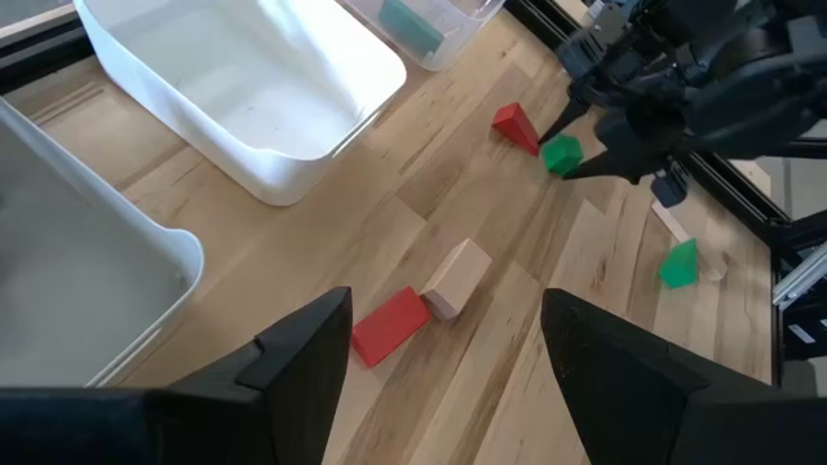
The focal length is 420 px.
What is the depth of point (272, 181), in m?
0.29
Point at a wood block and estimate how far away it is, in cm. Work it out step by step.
Pixel: (460, 271)
Opposite edges: (434, 311), (479, 248)
Size in pixels = sqrt((479 - 434)**2 + (311 - 248)**2) = 77 px
Real size ~ 6.5 cm
Depth = focal length * real size / size in pixels = 420 * 6.5 / 77 = 35.5 cm
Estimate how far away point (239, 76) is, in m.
0.35
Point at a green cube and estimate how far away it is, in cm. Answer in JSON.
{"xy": [679, 270], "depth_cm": 47.8}
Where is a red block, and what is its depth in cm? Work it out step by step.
Pixel: (401, 317)
Opposite edges: (356, 352), (421, 301)
Size in pixels = sqrt((421 - 356)**2 + (352 - 301)**2) = 83 px
Real size ~ 6.3 cm
Depth = focal length * real size / size in pixels = 420 * 6.3 / 83 = 31.9 cm
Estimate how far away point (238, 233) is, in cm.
30.4
